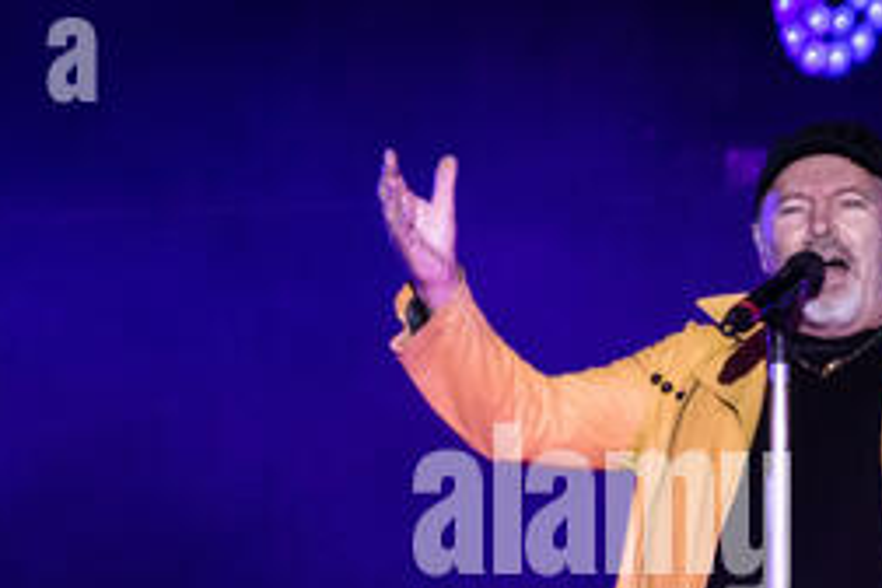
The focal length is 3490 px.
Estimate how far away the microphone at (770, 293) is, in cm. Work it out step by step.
Edges: (730, 336), (818, 254)
Physical span across the view ≈ 18.4 cm
Apparent span = √((818 - 730)² + (336 - 254)²) = 120 px
Depth = focal length · physical span / apparent span = 3490 · 18.4 / 120 = 535.1 cm
